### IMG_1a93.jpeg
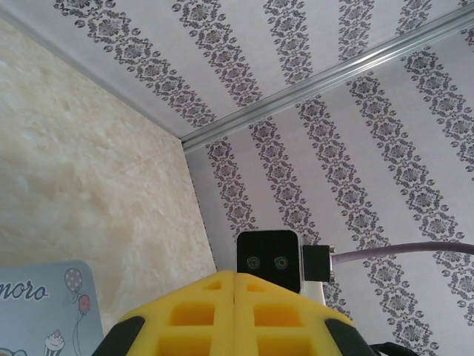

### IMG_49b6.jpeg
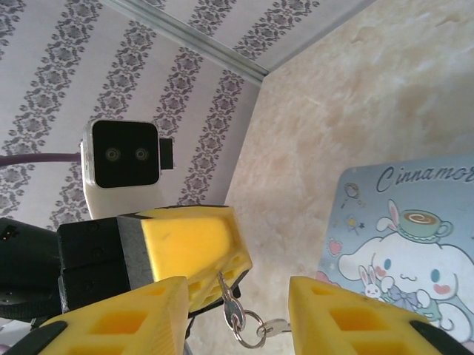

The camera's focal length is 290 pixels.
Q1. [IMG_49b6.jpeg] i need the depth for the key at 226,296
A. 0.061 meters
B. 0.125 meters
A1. B. 0.125 meters

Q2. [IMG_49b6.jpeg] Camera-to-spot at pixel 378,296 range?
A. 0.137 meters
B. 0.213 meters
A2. B. 0.213 meters

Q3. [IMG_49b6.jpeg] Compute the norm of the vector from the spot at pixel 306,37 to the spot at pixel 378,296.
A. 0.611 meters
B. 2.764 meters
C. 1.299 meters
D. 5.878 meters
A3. A. 0.611 meters

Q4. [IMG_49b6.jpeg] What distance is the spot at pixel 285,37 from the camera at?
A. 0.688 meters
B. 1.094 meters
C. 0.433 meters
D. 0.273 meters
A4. A. 0.688 meters

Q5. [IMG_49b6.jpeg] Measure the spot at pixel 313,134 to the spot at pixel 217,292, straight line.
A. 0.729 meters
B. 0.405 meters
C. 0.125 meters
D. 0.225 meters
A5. B. 0.405 meters

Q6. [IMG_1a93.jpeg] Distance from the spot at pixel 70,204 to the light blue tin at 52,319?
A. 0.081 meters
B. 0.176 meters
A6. B. 0.176 meters

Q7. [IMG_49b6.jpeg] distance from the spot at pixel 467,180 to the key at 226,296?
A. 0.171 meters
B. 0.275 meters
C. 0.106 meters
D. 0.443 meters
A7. A. 0.171 meters

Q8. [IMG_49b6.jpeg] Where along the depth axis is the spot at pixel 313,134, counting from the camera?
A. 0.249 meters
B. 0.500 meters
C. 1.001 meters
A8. B. 0.500 meters

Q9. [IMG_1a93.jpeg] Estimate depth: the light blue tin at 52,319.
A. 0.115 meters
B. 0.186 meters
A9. B. 0.186 meters

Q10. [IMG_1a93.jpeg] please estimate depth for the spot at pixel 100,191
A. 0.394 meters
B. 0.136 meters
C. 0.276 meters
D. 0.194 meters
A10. A. 0.394 meters

